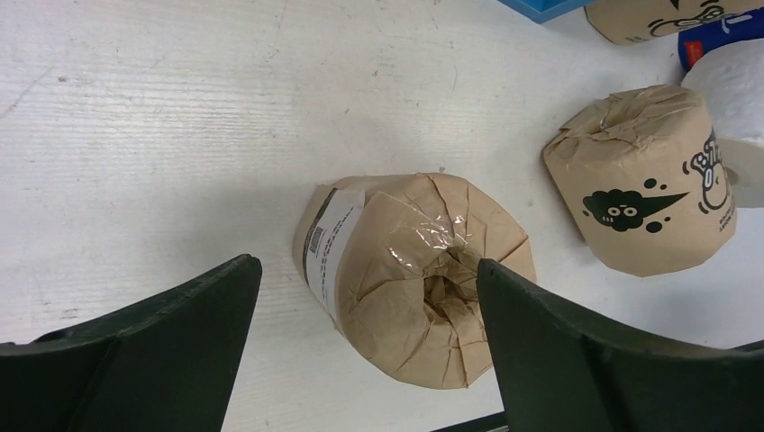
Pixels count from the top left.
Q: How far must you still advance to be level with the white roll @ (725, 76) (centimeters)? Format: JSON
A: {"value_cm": 22.1}
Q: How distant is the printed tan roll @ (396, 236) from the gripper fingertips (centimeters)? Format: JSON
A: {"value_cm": 2.4}
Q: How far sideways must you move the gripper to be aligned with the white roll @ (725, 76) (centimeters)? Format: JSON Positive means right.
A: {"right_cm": 29.3}
